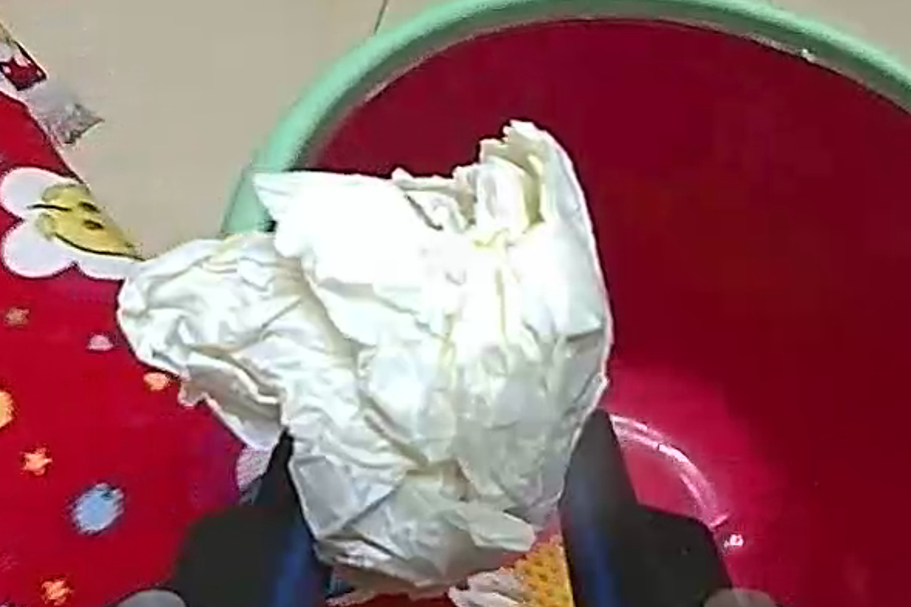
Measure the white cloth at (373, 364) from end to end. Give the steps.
True size ≈ 4.9 cm
Edge pixels: (334, 175), (420, 588)
Apparent size = √((420 − 334)² + (588 − 175)²) = 422 px
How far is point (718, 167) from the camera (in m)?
0.338
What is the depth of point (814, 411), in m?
0.377
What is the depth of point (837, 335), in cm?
34.9
